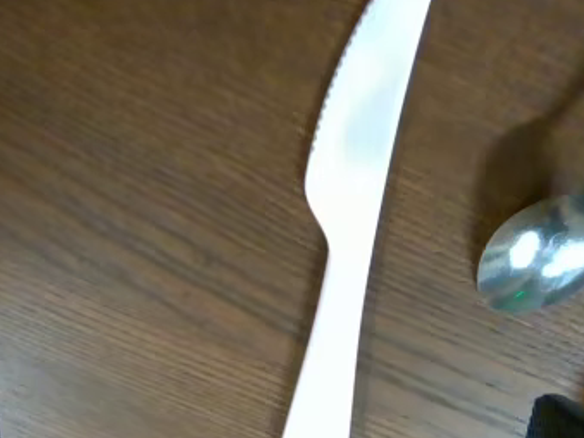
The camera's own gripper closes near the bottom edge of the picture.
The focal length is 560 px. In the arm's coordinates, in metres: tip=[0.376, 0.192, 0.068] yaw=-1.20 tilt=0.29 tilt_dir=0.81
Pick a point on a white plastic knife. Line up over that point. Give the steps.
White plastic knife: pixel (343, 247)
Spot straight below the gripper: (295, 293)
Gap right in the image ≈ 0.013 m
Gap up in the image ≈ 0.015 m
Image right, in the arm's axes = (cos(yaw), sin(yaw)) = (cos(-1.20), sin(-1.20)) = (0.362, -0.932)
Image up, in the arm's axes = (-sin(yaw), cos(yaw)) = (0.932, 0.362)
Move = gap right * image right + gap up * image up = 0.013 * (0.362, -0.932) + 0.015 * (0.932, 0.362) = (0.019, -0.007) m
New position = tip + move = (0.376, 0.192) + (0.019, -0.007) = (0.395, 0.185) m
Length of the move = sqrt(0.019^2 + (-0.007)^2) = 0.02025 m
Already lined up (within 0.02 m)? 0.02025 >= 0.02, so no
